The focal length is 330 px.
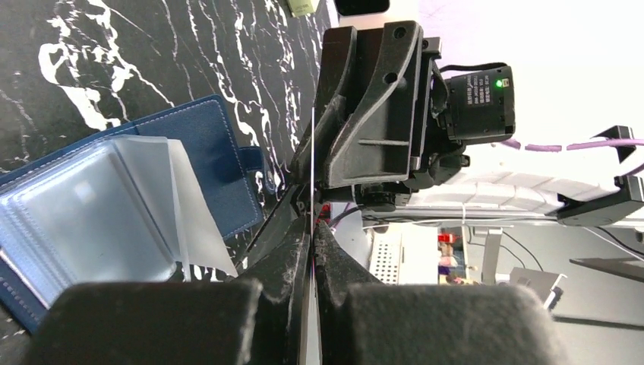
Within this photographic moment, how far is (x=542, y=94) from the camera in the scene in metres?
0.60

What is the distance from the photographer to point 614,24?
1.727ft

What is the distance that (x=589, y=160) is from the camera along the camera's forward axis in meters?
0.36

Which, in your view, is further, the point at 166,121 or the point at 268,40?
the point at 268,40

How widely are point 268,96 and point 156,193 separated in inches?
8.59

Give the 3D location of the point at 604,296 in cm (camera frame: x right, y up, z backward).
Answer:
(232.4, -89.0, -261.5)

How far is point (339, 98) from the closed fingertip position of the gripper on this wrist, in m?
0.09

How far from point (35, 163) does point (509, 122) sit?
307 mm

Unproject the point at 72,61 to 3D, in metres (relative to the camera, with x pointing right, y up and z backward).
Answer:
(-0.133, 0.068, -0.177)

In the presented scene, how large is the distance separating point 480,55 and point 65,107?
644 mm

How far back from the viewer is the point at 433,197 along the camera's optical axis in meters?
0.45

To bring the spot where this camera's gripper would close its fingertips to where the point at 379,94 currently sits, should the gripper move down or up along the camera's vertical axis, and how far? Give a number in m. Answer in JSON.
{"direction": "up", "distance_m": 0.069}

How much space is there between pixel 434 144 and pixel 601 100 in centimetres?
48.2

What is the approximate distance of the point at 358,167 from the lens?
0.595 ft

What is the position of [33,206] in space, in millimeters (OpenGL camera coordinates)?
(-130, -10, -149)

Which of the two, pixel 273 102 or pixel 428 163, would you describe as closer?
pixel 428 163

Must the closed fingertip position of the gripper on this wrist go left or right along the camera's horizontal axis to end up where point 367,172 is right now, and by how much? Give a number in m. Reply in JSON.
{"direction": "right", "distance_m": 0.032}

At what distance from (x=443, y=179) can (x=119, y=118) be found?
0.31 meters

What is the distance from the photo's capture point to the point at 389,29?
0.20 metres

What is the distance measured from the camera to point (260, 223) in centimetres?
36.6

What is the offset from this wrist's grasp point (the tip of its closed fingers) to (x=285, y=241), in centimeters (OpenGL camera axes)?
(-0.8, -0.2, 3.6)

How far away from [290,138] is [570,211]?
37.5 centimetres

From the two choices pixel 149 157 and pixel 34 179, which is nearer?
pixel 34 179

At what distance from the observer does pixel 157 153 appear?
0.18 m

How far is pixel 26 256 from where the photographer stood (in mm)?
148

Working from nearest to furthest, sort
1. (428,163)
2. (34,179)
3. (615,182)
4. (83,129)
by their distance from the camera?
(34,179), (83,129), (428,163), (615,182)

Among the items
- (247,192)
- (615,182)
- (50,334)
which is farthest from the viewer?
(615,182)
